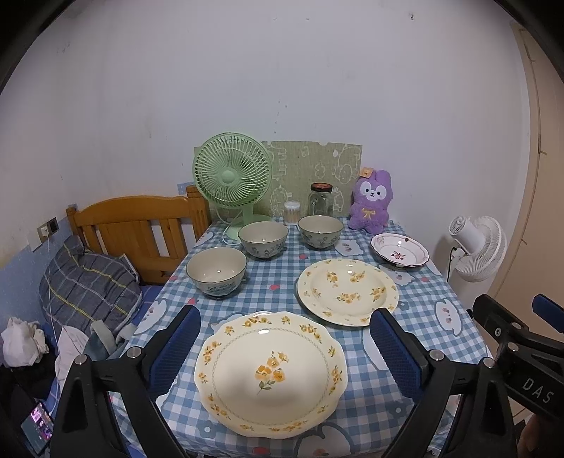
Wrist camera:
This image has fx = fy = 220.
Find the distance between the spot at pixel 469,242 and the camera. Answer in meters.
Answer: 0.607 m
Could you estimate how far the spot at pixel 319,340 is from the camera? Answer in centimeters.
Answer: 31.5 cm
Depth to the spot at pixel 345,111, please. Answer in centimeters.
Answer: 60.5 cm
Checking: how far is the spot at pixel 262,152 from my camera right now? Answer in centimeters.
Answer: 50.3 cm
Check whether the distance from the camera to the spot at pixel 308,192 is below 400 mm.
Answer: no
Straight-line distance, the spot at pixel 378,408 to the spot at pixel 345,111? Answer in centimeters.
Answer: 78.7 cm
